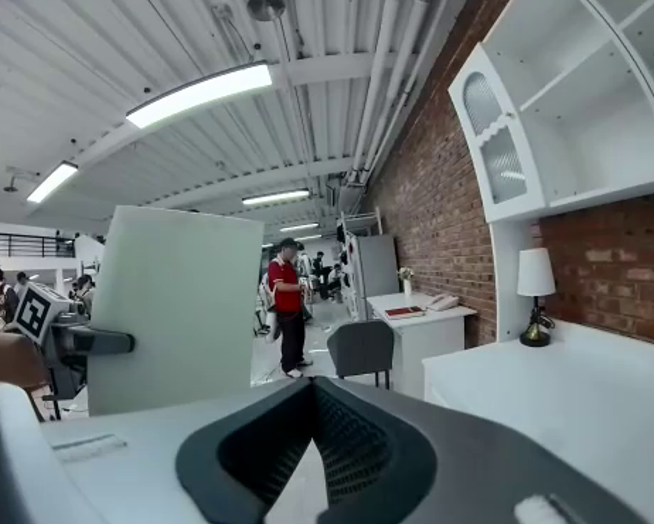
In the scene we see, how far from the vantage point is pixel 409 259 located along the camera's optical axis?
2.53m

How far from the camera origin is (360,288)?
9.474 ft

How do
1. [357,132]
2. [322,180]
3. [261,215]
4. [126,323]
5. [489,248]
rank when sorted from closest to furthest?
[126,323] < [489,248] < [357,132] < [322,180] < [261,215]

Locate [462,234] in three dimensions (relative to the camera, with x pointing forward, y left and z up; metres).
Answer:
(1.414, -0.981, 0.209)

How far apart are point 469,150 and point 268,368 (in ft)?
9.76

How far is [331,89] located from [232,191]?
7.893 ft

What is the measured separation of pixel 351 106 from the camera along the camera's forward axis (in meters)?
2.15

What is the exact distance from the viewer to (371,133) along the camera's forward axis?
99.11 inches

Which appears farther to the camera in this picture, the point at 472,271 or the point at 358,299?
the point at 358,299

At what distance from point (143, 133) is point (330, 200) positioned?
3.39 meters

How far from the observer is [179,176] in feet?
9.35

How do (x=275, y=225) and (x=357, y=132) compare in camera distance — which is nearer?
(x=357, y=132)

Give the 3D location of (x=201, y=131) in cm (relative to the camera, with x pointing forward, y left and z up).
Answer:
(203.3, 141.2, 152.5)

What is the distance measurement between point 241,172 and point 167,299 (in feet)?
11.74

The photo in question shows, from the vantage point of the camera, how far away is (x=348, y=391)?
0.09 metres

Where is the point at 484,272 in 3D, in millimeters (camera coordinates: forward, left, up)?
(1200, -1012, -56)

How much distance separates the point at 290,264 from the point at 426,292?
1526 millimetres

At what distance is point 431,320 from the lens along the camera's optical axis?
4.254 feet

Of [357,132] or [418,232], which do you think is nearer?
[418,232]

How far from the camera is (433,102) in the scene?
53.98 inches

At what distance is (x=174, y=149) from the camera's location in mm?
2182

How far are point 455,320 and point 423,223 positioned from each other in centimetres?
106.4

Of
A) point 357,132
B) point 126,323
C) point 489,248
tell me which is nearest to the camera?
point 126,323
